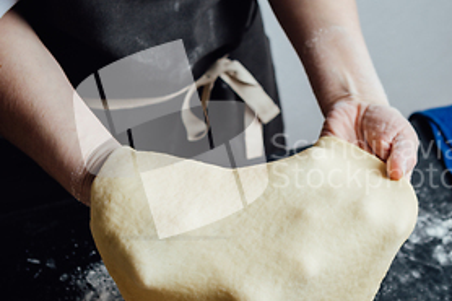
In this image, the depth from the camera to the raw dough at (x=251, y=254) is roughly 0.803 meters.
